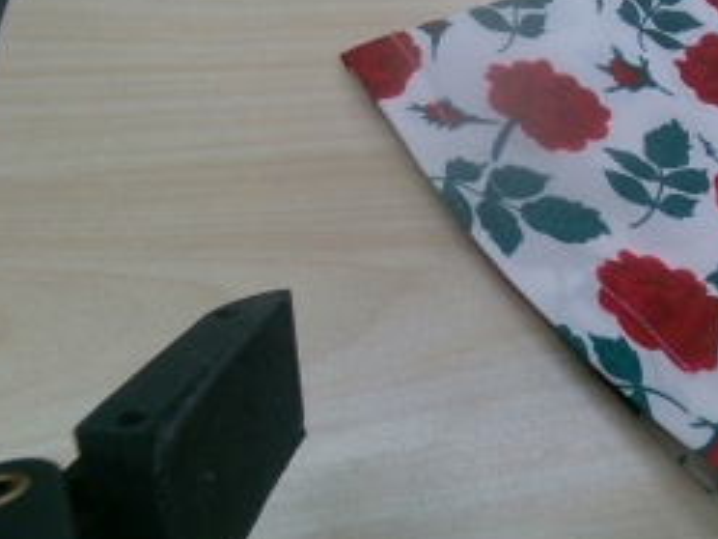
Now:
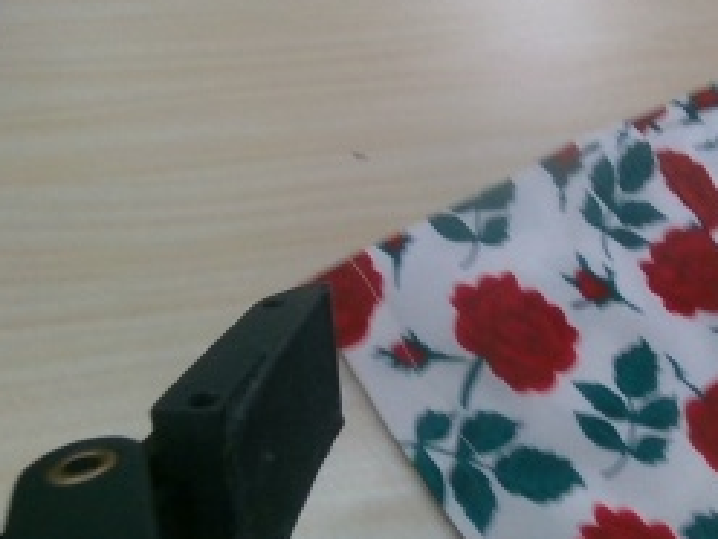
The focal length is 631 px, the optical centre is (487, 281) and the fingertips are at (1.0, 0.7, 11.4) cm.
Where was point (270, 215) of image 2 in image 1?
[316, 0]
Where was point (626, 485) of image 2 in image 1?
[653, 234]
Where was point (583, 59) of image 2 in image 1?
out of view
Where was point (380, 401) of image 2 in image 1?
[413, 144]
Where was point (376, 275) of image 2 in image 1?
[415, 48]
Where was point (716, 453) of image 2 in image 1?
out of view
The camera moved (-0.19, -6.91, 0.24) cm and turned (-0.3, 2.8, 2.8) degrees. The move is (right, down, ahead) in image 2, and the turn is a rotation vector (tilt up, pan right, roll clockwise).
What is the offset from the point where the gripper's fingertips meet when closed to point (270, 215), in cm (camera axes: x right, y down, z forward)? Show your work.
Match in image 1: (316, 0)
Lens distortion: small
With the camera's turn undone = (316, 0) rotated by (0.3, -2.8, -2.8) degrees = (268, 1)
Disparity in y = 1 - 215 = -214 px
Pixels from centre = 1 - 281 = -280 px
Depth = (focal length * move down - pixels from centre * move ahead) / disparity = (631 * (-6.91) - (-280) * 0.24) / (-214) = (-4360.21 - (-67.2)) / (-214) = -4293.01 / (-214) = 20.1 cm
Right of the camera = (x - centre x) * depth / focal length = (270 - 487) * 20.1 / 631 = -6.9 cm
Down from the camera = (y - centre y) * depth / focal length = (215 - 281) * 20.1 / 631 = -2.1 cm
Offset = (right, down, depth) - fingertips = (-6.9, -2.1, 20.1) - (1.0, 0.7, 11.4) = (-7.9, -2.8, 8.7) cm
Is that point where the fingertips would close? no
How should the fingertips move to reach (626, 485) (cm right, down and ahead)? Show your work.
Match in image 1: (653, 234)
Lens distortion: small
With the camera's turn undone = (653, 234) rotated by (0.3, -2.8, -2.8) degrees = (618, 224)
Disparity in y = 224 - 485 = -261 px
Pixels from centre = 224 - 281 = -57 px
Depth = (focal length * move down - pixels from centre * move ahead) / disparity = (631 * (-6.91) - (-57) * 0.24) / (-261) = (-4360.21 - (-13.68)) / (-261) = -4346.53 / (-261) = 16.7 cm
Right of the camera = (x - centre x) * depth / focal length = (626 - 487) * 16.7 / 631 = 3.7 cm
Down from the camera = (y - centre y) * depth / focal length = (485 - 281) * 16.7 / 631 = 5.4 cm
Offset = (right, down, depth) - fingertips = (3.7, 5.4, 16.7) - (1.0, 0.7, 11.4) = (2.7, 4.7, 5.3) cm
Is that point where the fingertips would close? no
